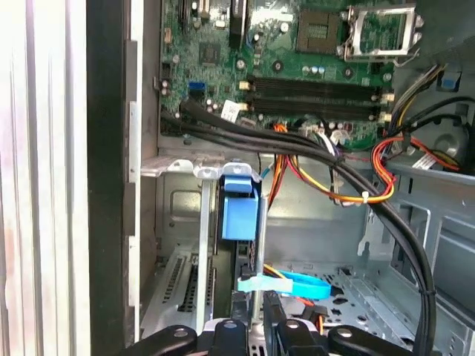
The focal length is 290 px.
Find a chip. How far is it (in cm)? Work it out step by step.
Position in the image: (210, 51)
Opposite edges: (209, 43), (209, 65)
Size in pixels = 65 − 43 = 22 px
True size ≈ 2.2 cm
Distance = focal length × true size ÷ size in pixels = 290 × 2.2 ÷ 22 = 29.0 cm
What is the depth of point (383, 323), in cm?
24.8
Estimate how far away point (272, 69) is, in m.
0.304
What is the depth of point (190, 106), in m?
0.249
